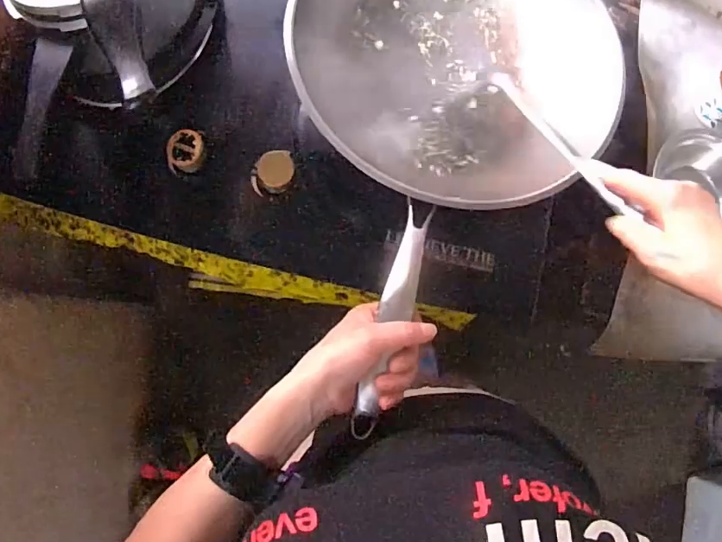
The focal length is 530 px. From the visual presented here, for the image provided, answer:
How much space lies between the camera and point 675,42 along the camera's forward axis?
596 millimetres

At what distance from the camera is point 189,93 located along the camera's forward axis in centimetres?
60.3

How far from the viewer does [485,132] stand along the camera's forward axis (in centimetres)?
55.3

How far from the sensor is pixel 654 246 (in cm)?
31.7

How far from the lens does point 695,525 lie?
1233 millimetres

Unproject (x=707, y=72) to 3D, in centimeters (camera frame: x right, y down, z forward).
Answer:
(48.9, -27.7, 59.9)

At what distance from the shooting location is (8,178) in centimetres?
56.6

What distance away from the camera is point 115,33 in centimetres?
36.9

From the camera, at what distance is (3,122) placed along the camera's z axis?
538mm

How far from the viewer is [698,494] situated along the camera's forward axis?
4.060 ft
